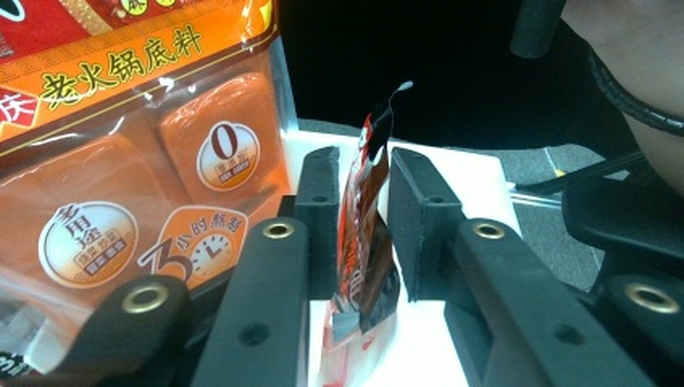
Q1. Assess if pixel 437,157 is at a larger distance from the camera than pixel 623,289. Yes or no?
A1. Yes.

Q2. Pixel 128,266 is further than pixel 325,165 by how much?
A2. 4.9 cm.

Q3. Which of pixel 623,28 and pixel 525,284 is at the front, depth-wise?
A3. Pixel 525,284.

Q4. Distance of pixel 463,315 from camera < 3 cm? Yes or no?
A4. No.

